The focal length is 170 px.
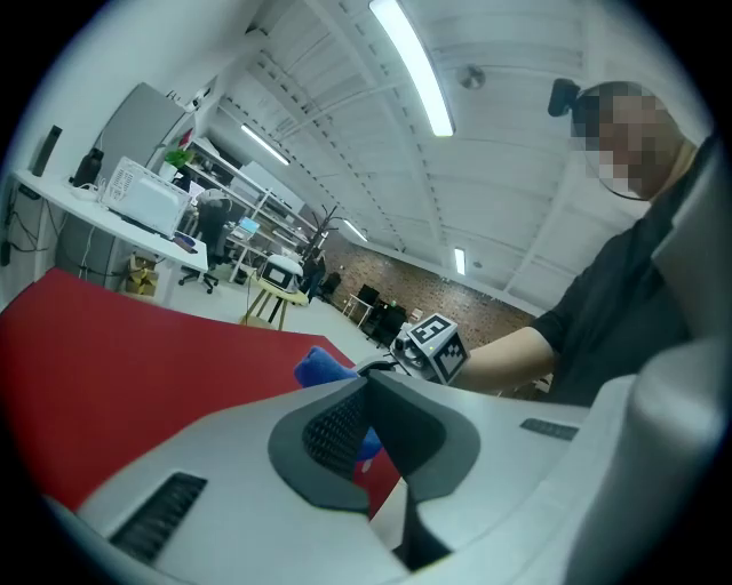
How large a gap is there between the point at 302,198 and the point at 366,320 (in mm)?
4148

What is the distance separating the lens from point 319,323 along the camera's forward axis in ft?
11.398

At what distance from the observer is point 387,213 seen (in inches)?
157.17

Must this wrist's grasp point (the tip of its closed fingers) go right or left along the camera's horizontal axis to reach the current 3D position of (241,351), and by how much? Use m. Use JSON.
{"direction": "left", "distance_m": 0.362}

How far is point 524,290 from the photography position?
134.92 inches

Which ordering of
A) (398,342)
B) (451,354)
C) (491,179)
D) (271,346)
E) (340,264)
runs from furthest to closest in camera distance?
(340,264) → (491,179) → (271,346) → (398,342) → (451,354)

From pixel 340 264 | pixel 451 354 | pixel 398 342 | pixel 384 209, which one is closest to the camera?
pixel 451 354

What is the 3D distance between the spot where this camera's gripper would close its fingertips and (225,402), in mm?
357

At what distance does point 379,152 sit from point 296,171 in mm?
2635

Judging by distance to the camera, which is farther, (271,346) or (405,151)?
(405,151)

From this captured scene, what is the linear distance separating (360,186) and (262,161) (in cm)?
283.8

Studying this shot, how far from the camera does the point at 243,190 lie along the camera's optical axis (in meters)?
3.571

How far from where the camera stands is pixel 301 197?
4.531 metres

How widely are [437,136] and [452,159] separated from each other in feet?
1.159

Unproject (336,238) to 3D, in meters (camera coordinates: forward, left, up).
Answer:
(6.510, 1.211, 2.090)

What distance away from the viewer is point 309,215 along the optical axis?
16.813ft

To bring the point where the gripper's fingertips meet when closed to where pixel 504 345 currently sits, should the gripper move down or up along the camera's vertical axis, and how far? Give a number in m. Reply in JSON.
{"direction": "down", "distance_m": 0.046}

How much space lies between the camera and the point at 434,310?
4.560m

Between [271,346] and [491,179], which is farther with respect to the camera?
[491,179]

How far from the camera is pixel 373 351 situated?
148.38 inches

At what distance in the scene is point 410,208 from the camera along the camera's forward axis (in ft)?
10.855

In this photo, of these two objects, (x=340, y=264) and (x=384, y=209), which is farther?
(x=340, y=264)

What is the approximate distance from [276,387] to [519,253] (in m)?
3.725

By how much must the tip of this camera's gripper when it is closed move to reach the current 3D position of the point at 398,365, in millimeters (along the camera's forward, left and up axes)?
(137, -38, -58)

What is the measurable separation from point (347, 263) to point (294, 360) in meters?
5.680

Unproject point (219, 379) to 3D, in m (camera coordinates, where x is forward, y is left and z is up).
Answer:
(0.280, 0.321, -0.191)

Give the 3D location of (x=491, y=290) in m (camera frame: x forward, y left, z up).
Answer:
(4.000, -3.259, 0.021)
